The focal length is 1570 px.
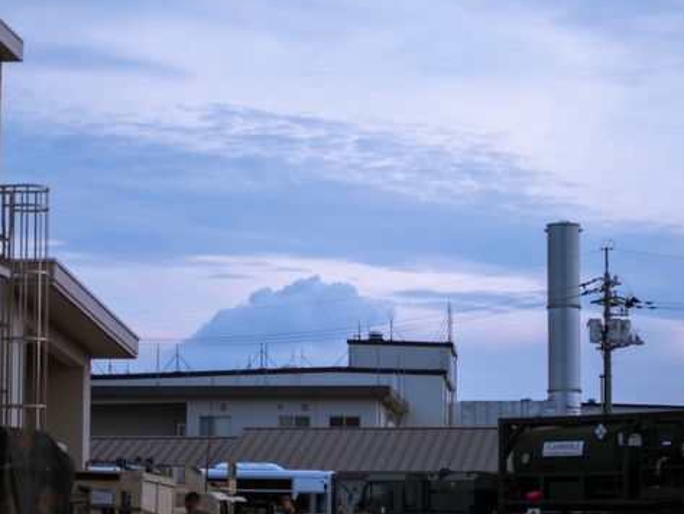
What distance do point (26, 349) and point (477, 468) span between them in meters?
30.8

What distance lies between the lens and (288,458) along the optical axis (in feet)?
190

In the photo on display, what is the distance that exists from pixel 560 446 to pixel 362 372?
36332mm

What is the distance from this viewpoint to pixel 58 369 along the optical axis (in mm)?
35193

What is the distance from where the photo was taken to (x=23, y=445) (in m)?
16.4

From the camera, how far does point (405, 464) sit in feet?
188

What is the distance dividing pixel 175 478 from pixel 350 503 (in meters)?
25.4

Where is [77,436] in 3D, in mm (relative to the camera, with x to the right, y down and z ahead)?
(-6061, 4110, 35866)

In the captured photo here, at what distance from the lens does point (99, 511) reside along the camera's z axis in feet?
65.5

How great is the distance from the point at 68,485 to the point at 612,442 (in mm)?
19445

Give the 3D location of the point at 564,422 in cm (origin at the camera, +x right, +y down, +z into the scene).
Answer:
(515, 381, 3598)

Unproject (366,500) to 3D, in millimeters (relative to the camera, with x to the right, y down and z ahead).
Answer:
(614, 6081, 38979)

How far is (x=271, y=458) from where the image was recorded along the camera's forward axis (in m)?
58.3

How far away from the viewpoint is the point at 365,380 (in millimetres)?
71251

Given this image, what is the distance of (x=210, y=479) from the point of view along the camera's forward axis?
3454cm

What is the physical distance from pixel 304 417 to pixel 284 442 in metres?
10.4

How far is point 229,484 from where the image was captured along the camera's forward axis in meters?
30.8

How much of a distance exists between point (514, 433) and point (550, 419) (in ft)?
3.77
